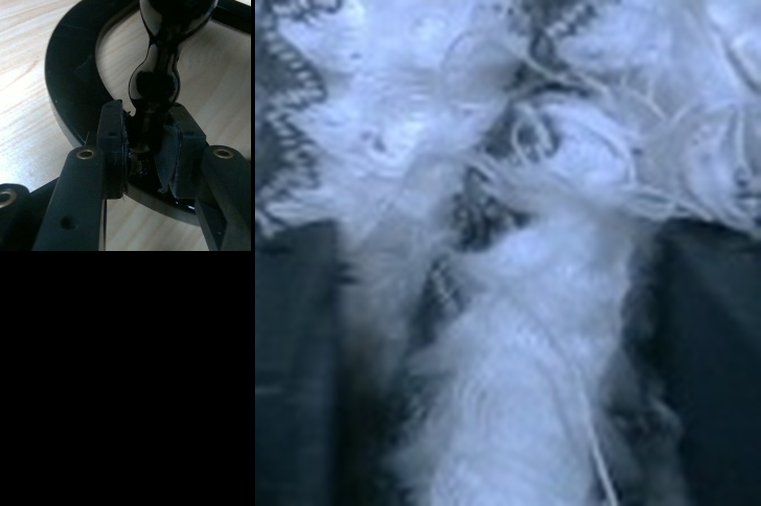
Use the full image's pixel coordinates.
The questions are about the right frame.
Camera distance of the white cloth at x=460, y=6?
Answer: Depth: 9.7 cm.
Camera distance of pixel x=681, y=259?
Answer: Depth: 8.9 cm.
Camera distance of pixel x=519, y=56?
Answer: Depth: 9.6 cm.
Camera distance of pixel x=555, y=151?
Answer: Depth: 9.3 cm.
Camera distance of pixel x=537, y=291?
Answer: Depth: 9.0 cm.
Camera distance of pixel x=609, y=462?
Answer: Depth: 8.7 cm.
